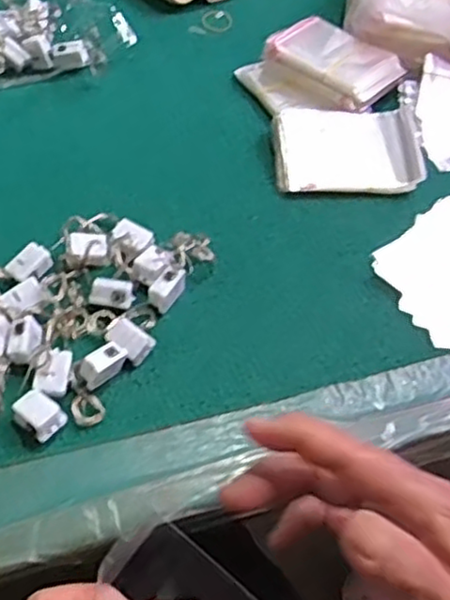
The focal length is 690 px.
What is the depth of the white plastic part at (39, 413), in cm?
39.7
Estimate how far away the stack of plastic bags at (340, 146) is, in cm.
54.1
